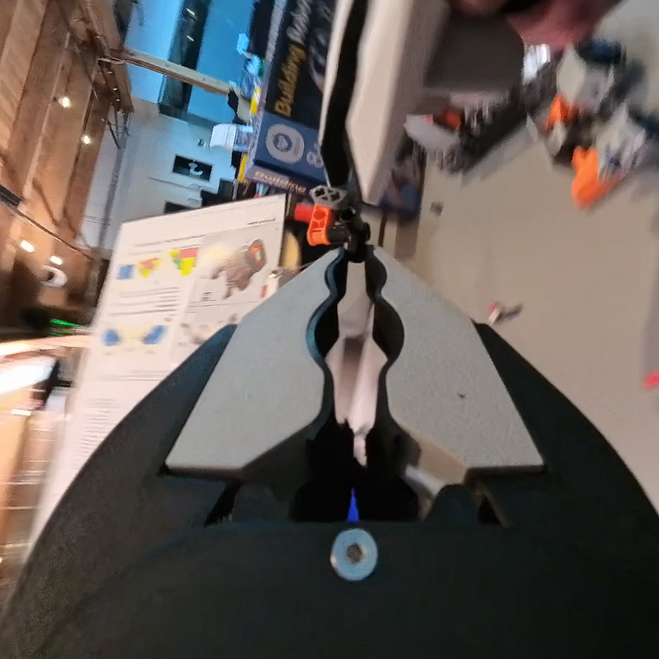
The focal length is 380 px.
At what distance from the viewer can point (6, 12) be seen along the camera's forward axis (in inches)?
149.33

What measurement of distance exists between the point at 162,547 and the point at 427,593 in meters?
0.034

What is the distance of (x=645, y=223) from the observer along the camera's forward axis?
8.79 inches

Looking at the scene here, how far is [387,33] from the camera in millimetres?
103

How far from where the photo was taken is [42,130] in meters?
4.968

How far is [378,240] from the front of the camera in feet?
1.989

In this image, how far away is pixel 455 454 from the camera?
6.6 centimetres

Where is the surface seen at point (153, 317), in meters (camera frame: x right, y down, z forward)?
(-0.224, -0.022, 0.515)

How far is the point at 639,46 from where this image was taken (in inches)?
9.13

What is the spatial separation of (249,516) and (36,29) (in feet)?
22.204

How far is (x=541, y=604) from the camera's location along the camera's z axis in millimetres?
47

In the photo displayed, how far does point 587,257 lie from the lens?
0.850 feet

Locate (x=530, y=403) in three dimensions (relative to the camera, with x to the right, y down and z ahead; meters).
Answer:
(0.040, 0.014, 0.073)

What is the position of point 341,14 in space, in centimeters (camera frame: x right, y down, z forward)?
(0.6, -13.8, 15.1)

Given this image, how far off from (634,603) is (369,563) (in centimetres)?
3.3

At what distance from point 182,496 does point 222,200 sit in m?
4.114
